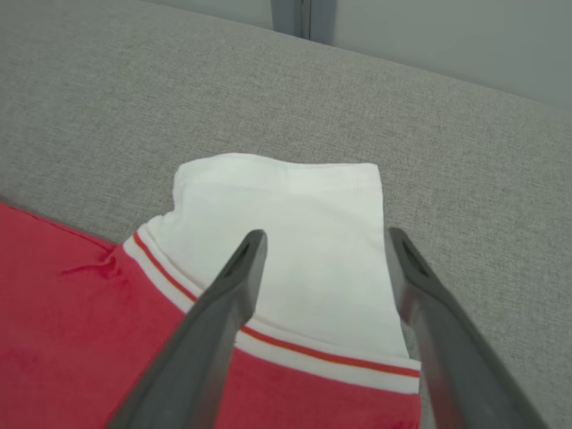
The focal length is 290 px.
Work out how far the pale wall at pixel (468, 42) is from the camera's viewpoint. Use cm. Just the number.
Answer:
41.4
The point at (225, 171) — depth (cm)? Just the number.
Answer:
17.6
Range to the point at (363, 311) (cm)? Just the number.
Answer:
15.2
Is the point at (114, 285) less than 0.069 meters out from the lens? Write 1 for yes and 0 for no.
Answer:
0
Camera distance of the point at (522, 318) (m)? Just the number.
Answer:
0.154
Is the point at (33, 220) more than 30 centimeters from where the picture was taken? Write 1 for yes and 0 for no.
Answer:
0
